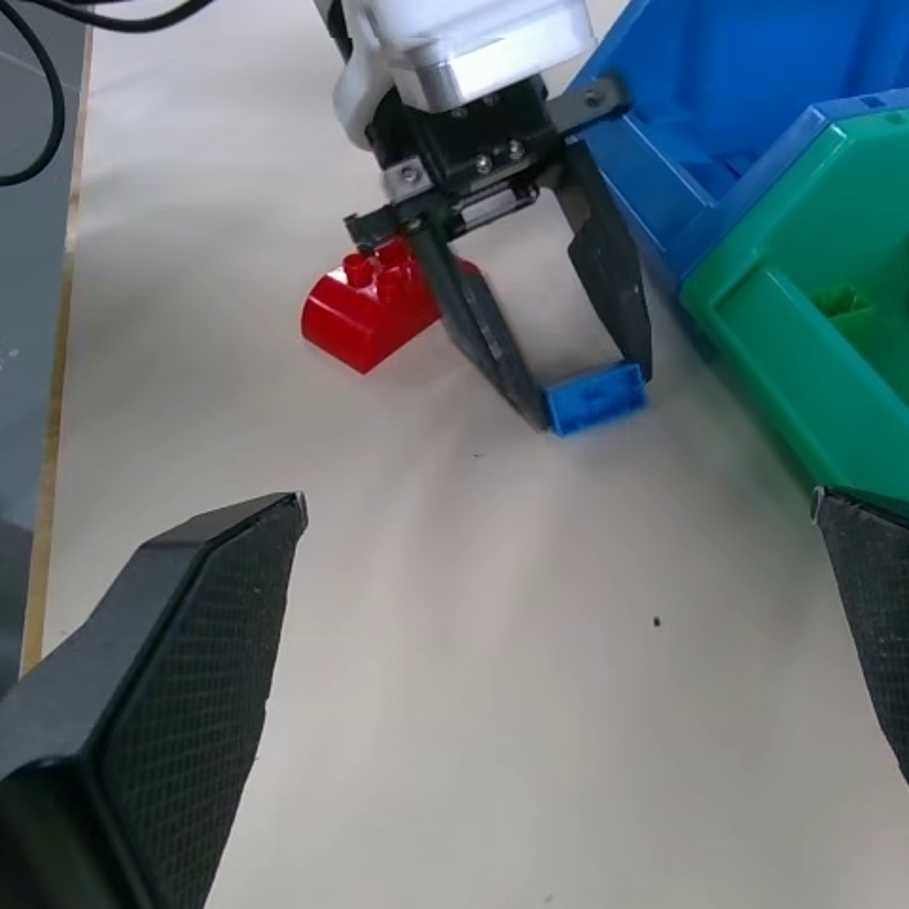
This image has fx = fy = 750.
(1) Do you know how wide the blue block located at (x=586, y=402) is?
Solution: 1.6 cm.
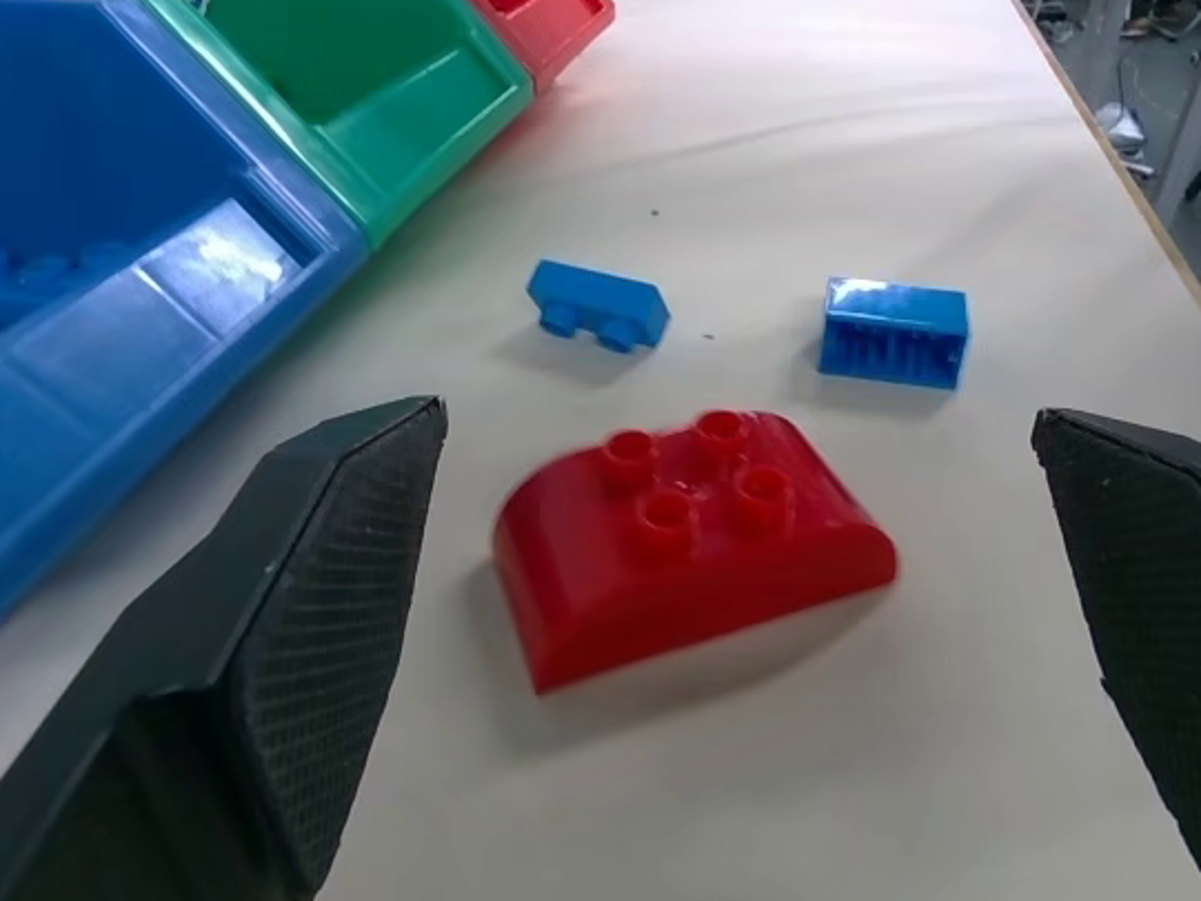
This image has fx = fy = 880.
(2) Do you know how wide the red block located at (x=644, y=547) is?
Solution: 3.4 cm.
